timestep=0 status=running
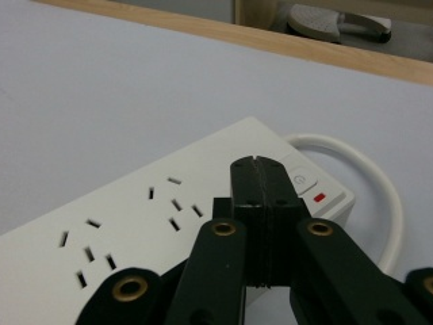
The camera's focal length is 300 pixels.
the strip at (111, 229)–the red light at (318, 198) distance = 10 cm.
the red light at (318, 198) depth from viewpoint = 14 cm.
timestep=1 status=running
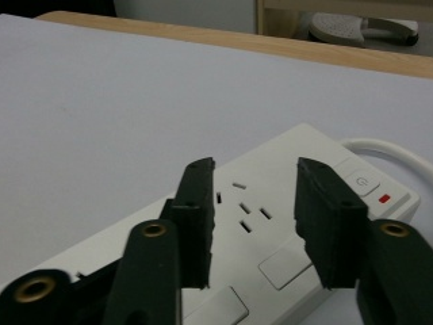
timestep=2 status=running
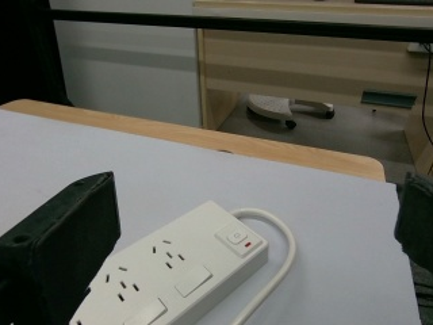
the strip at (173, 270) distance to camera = 25 cm.
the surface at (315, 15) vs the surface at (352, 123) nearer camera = The surface at (315, 15).
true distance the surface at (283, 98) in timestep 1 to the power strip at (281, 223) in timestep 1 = 15 cm.
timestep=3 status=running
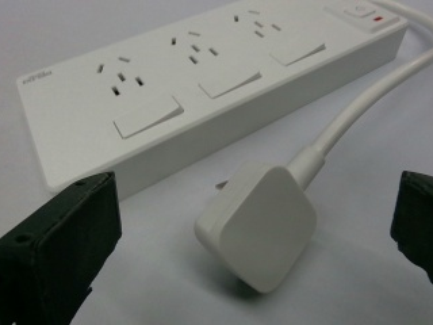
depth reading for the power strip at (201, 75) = 15 cm.
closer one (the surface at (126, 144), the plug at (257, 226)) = The plug at (257, 226).
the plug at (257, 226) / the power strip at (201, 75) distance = 9 cm.
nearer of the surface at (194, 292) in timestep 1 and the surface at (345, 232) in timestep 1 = The surface at (345, 232) in timestep 1.
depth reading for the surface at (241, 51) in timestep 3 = 16 cm.
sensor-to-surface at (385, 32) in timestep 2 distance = 87 cm.
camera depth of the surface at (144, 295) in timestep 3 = 11 cm.
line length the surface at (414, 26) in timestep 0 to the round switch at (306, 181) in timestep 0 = 211 cm.
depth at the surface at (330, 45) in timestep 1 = 37 cm.
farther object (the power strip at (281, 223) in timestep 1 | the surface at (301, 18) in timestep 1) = The surface at (301, 18) in timestep 1.
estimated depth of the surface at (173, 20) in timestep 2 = 111 cm.
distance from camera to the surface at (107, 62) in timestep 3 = 16 cm.
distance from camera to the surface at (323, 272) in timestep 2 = 27 cm.
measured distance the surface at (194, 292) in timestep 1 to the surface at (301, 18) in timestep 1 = 195 cm.
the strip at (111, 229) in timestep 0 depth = 14 cm.
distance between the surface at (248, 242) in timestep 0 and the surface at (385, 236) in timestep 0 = 11 cm.
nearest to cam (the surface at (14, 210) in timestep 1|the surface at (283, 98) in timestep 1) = The surface at (14, 210) in timestep 1.
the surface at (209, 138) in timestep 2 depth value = 52 cm.
